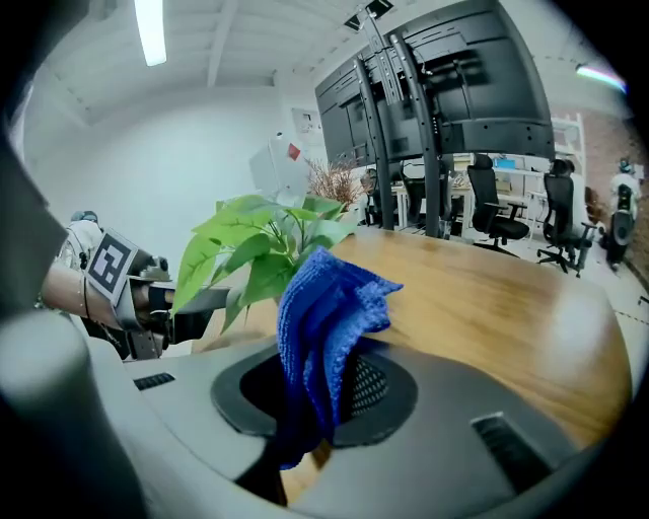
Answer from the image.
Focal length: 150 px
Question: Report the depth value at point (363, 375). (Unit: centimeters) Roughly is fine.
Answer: 7

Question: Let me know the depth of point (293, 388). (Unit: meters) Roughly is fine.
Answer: 0.07

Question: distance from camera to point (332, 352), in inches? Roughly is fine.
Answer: 3

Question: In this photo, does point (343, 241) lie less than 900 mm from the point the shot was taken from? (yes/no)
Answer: yes

